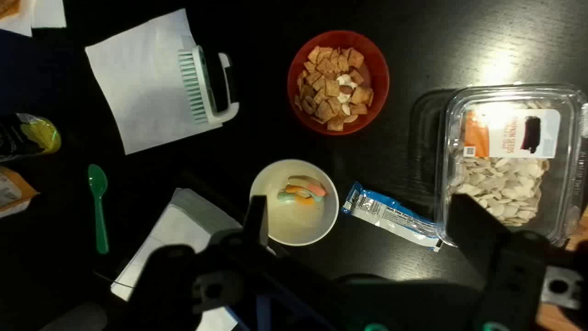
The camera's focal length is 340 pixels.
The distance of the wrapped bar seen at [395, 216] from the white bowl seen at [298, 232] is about 13.3 cm.
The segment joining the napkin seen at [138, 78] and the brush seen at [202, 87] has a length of 12.6 cm.
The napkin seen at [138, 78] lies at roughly 50.3 cm from the camera.
